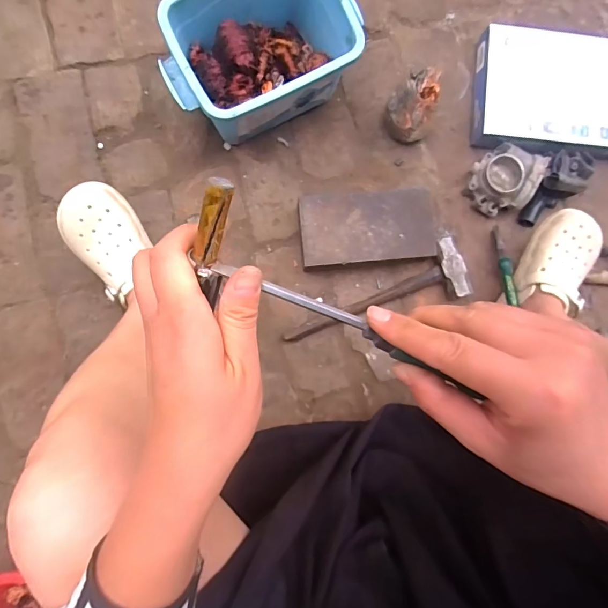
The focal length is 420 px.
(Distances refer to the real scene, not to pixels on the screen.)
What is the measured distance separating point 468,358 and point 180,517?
162mm

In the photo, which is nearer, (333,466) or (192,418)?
(192,418)

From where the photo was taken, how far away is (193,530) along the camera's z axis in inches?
8.73

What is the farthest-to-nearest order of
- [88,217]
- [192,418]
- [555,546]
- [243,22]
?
1. [243,22]
2. [88,217]
3. [555,546]
4. [192,418]

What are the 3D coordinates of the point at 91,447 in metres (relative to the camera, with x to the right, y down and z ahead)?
(-0.146, 0.099, 0.289)

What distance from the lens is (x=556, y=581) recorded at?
35.5 cm

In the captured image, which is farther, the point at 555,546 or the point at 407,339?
the point at 555,546

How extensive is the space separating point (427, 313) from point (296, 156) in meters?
0.580

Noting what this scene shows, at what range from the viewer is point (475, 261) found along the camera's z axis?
75.6 centimetres

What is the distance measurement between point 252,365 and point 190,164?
0.615 meters

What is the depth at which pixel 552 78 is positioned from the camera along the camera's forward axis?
71.7 centimetres

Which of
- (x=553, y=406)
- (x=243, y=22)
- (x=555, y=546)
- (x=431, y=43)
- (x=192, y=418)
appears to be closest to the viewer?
(x=553, y=406)

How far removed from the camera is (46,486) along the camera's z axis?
0.268 metres

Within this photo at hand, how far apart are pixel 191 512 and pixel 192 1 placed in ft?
2.209

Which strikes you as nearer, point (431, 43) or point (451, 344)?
point (451, 344)

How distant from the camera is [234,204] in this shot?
757 mm

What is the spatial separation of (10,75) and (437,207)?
2.500 ft

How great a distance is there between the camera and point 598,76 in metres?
0.718

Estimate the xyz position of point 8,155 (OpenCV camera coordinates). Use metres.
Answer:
(-0.494, -0.249, 0.703)

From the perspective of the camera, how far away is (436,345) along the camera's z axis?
0.203 m

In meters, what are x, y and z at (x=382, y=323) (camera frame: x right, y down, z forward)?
(0.041, 0.010, 0.219)

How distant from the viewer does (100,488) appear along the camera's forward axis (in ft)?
0.908

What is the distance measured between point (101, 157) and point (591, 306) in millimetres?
910
